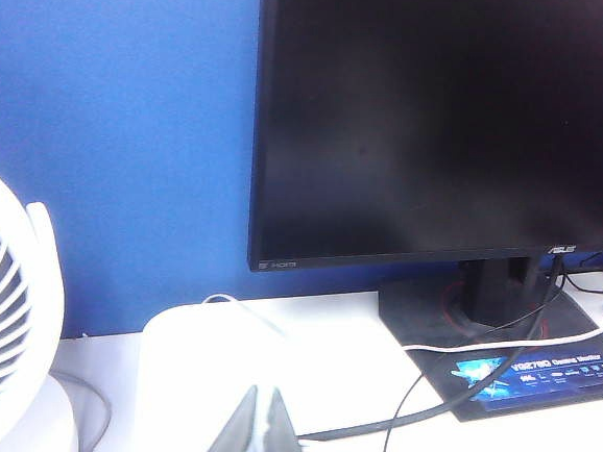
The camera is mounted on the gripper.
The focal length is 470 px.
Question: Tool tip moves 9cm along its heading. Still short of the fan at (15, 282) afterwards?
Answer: yep

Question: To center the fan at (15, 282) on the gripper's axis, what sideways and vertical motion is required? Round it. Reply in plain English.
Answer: Go 17cm to the left and 10cm down.

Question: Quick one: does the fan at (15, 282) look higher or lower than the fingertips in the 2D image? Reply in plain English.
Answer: In the 2D image, the fan at (15, 282) appears higher than the fingertips.

